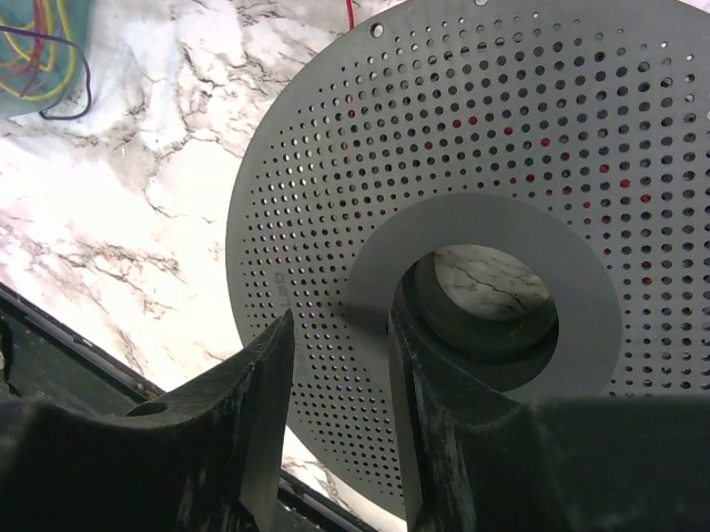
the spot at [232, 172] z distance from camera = 10 inches
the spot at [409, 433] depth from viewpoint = 4 inches
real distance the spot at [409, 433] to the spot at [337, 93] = 4 inches
